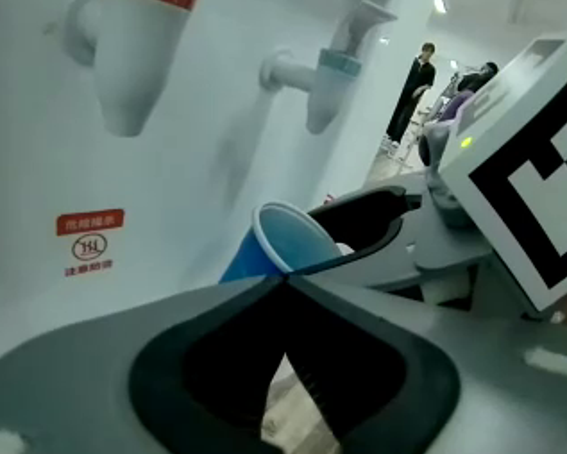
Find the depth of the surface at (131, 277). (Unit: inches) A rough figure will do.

6in.

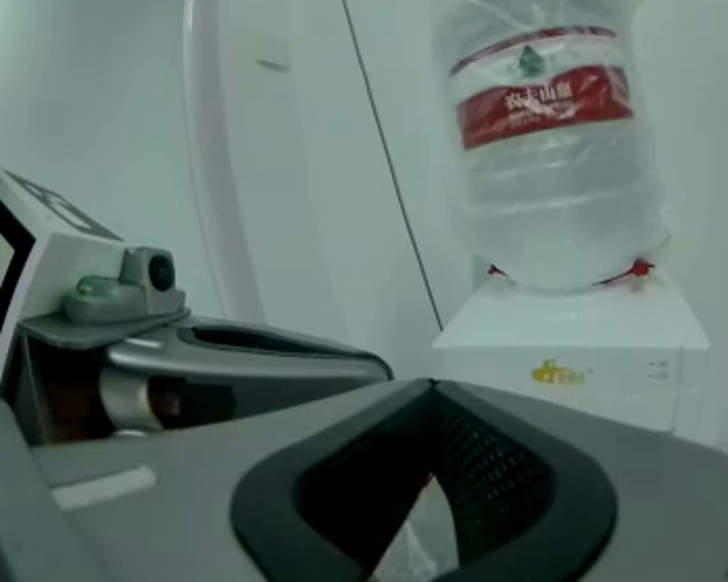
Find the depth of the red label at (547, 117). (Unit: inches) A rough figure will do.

9in.

